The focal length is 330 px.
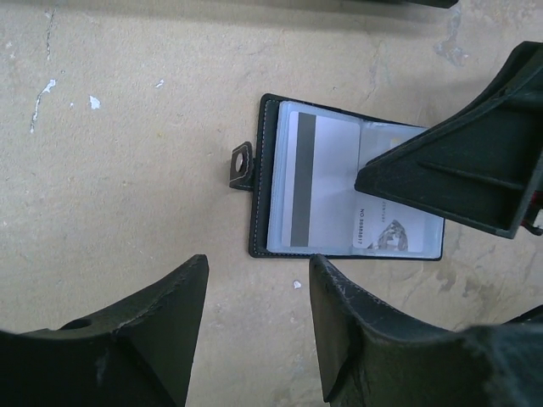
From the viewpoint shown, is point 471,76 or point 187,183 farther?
point 471,76

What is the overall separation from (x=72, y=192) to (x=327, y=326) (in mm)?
153

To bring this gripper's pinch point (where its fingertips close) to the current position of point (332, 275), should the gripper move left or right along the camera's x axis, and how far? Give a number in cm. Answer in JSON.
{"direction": "right", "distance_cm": 2.8}

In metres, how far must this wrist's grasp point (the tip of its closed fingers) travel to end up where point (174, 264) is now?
0.071

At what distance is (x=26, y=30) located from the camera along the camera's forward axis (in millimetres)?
167

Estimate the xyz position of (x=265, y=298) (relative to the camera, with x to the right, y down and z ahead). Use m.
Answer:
(-0.006, 0.060, 0.217)

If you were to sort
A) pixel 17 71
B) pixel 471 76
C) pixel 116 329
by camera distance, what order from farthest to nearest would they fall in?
pixel 471 76 → pixel 17 71 → pixel 116 329

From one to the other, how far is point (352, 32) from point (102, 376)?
253 millimetres

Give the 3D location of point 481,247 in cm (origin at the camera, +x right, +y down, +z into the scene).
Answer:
(18.1, 3.6, 28.8)

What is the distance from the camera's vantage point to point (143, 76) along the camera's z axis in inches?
7.39

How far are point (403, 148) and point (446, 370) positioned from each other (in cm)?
15.2

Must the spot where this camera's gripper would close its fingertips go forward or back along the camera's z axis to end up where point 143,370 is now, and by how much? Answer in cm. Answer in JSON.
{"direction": "back", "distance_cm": 7.5}

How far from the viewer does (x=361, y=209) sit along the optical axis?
227mm

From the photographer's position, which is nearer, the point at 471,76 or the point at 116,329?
the point at 116,329

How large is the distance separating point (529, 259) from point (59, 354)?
382 mm

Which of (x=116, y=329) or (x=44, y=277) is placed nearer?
(x=116, y=329)

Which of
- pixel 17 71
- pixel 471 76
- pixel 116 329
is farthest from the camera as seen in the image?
pixel 471 76

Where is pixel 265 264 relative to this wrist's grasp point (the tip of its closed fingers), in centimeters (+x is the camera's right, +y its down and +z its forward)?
(0.2, 1.3, 6.8)

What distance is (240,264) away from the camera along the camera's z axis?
0.210m

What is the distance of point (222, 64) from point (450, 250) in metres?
0.230

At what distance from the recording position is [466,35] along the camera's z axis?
277mm

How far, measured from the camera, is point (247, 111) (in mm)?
210

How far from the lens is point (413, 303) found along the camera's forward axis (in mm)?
262

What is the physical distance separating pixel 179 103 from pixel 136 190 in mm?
57

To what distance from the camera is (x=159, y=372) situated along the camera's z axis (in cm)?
8.2

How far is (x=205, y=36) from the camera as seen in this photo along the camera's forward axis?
0.655ft

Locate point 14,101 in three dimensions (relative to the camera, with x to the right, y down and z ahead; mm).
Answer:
(-133, -53, 166)
